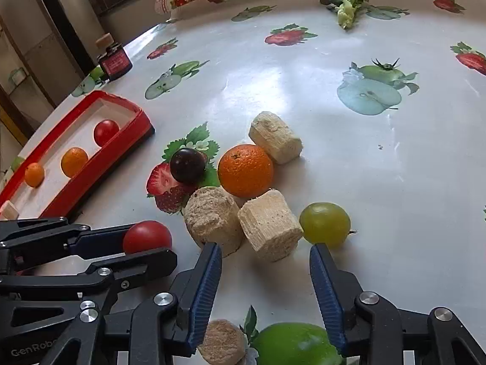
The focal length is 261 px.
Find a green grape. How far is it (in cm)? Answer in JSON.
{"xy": [324, 222], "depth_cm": 13.2}
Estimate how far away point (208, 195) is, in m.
0.154
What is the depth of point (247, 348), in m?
0.118
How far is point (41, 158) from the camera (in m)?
0.298
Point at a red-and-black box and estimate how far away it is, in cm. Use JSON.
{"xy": [115, 61], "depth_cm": 39.8}
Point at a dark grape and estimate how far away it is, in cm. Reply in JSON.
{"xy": [188, 165], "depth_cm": 18.7}
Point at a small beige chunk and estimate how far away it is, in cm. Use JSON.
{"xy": [221, 340], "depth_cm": 10.8}
